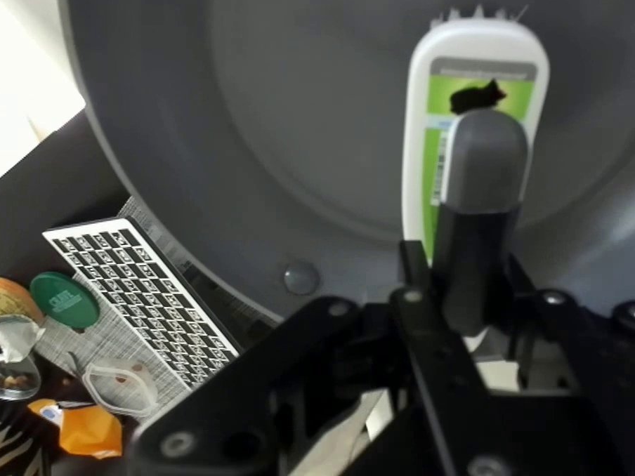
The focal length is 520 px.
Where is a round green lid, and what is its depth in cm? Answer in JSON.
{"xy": [65, 301], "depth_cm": 64.5}
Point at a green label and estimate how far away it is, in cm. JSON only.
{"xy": [459, 74], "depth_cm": 14.4}
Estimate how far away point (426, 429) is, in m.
0.083
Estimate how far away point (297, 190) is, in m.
0.217
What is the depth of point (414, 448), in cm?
8.3
